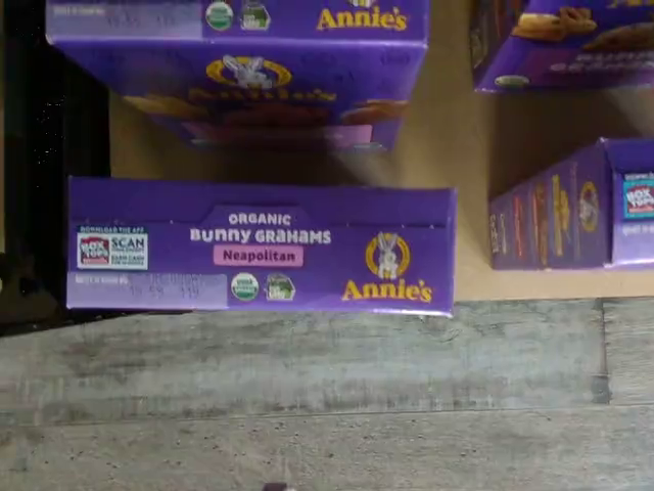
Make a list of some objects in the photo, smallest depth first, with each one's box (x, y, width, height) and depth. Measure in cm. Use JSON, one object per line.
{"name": "purple cracker box", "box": [67, 178, 389, 138], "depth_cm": 21.7}
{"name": "purple cracker box", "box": [489, 139, 165, 131], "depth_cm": 22.5}
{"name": "purple cracker box", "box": [47, 0, 382, 149], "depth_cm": 24.9}
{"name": "purple cracker box", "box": [471, 0, 183, 92], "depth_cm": 32.9}

